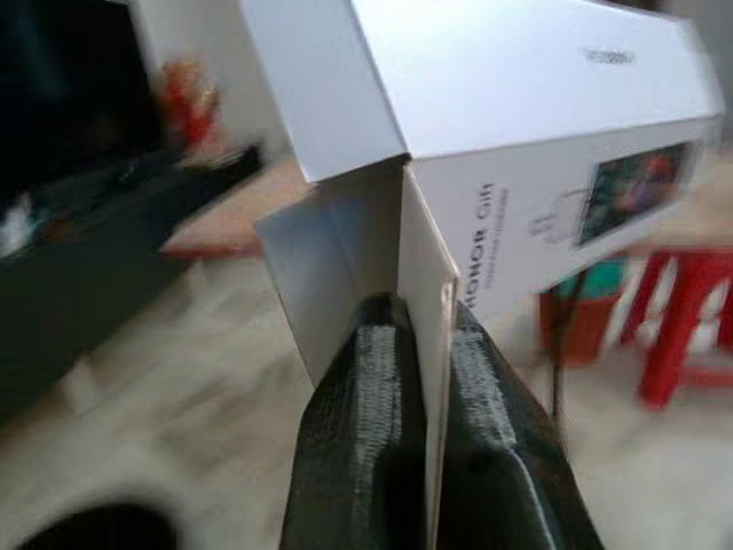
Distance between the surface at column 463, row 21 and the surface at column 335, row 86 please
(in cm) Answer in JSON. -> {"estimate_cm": 4.3}
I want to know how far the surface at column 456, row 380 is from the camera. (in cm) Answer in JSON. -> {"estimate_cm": 6.3}
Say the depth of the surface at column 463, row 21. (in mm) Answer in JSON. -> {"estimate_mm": 113}
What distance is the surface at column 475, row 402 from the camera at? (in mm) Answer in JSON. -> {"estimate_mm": 61}
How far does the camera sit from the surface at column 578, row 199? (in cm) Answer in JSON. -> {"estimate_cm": 15.0}
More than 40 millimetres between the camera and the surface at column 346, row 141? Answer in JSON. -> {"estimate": true}
